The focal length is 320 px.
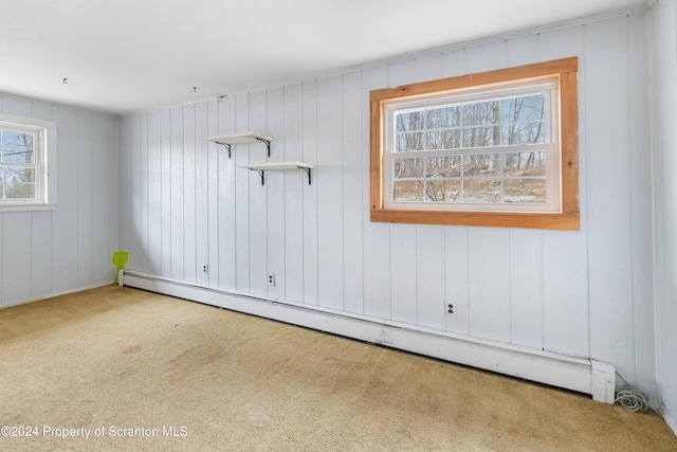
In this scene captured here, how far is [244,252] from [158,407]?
1719 mm

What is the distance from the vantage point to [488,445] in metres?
1.51

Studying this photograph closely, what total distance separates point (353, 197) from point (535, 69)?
1521mm

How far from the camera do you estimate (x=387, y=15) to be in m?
1.95

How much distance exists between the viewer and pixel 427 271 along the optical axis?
8.02 ft

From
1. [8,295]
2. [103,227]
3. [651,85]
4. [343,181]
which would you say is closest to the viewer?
[651,85]

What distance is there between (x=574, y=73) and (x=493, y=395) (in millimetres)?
2010

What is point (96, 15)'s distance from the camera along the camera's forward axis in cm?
193

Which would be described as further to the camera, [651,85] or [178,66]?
[178,66]

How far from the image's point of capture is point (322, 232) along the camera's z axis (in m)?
2.88

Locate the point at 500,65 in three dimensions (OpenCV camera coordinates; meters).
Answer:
(1.11, -1.10, 2.19)

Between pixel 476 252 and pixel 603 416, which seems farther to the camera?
pixel 476 252

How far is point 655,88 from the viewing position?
177 cm

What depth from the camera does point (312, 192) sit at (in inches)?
115

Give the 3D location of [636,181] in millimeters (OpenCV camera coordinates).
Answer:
(1717, -256, 1855)

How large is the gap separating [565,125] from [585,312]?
1.17m

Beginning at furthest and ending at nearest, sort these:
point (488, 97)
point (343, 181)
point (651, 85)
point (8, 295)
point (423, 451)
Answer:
1. point (8, 295)
2. point (343, 181)
3. point (488, 97)
4. point (651, 85)
5. point (423, 451)

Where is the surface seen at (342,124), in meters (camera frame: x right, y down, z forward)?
(0.03, -0.87, 2.75)

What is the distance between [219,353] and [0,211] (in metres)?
2.98

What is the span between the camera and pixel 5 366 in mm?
2158

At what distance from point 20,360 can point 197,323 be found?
3.85 ft

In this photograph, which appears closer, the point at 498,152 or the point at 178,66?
the point at 498,152

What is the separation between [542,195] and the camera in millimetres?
2146
